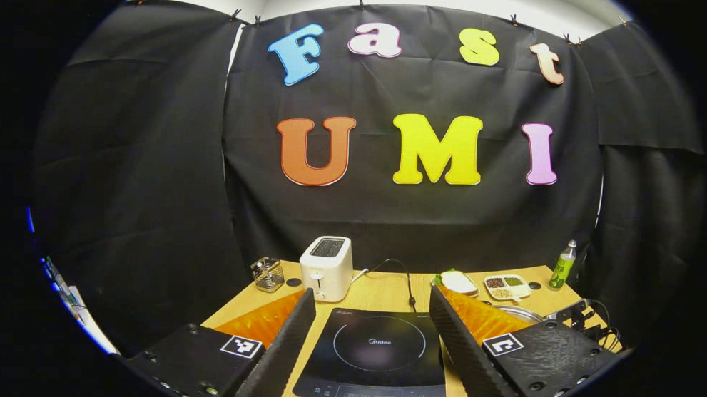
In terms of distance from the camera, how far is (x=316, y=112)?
771 mm

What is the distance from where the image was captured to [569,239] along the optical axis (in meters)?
0.655

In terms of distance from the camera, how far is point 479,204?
0.737 meters

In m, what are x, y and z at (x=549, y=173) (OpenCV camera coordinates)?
(0.767, -0.110, 0.645)

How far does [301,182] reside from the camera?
83.3 cm

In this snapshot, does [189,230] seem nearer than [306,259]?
No

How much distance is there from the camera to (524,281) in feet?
1.792

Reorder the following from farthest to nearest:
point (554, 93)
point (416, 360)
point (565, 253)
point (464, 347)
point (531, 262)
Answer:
point (531, 262)
point (554, 93)
point (565, 253)
point (416, 360)
point (464, 347)

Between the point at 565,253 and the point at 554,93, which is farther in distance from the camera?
the point at 554,93

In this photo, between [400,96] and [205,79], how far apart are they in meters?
0.776

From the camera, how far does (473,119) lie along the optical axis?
0.680 m

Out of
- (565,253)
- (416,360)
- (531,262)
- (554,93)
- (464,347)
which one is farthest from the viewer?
(531,262)

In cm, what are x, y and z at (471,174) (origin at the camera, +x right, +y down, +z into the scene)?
(41.4, -9.4, 72.3)

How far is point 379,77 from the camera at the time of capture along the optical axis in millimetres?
705

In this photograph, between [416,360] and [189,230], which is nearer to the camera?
[416,360]

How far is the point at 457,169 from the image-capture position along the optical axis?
0.729 metres

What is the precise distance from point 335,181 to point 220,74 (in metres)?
0.735

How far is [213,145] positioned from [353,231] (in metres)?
0.678

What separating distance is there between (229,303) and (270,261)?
0.216 m

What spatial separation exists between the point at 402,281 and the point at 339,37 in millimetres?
1067

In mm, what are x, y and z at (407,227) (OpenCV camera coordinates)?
(195, 118, 799)

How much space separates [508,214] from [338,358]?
784 millimetres

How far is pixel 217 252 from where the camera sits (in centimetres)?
80.2
